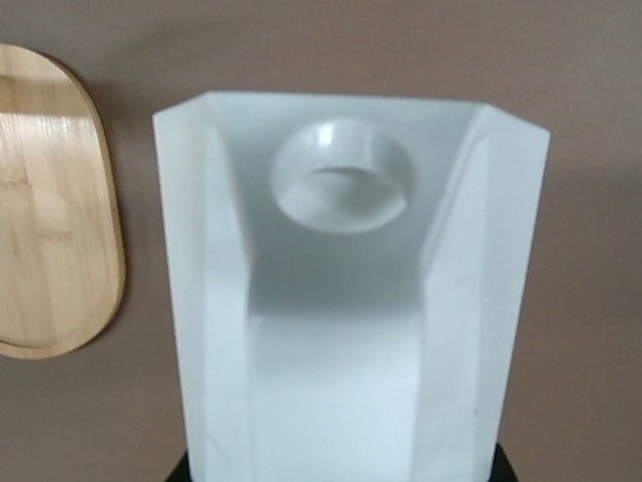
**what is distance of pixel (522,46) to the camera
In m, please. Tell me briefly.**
Along the camera's viewing axis, pixel (522,46) is 0.402m out.

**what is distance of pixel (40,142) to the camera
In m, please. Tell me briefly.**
Along the camera's viewing axis, pixel (40,142) is 0.425m out.

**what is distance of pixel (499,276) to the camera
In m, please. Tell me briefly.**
Along the camera's viewing axis, pixel (499,276) is 0.118m out.

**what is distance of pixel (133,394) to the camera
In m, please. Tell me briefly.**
Along the camera's viewing axis, pixel (133,394) is 0.463m out.

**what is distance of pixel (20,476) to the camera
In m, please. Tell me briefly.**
Along the camera's viewing axis, pixel (20,476) is 0.482m out.

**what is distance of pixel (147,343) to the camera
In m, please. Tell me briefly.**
Along the camera's viewing axis, pixel (147,343) is 0.456m out.

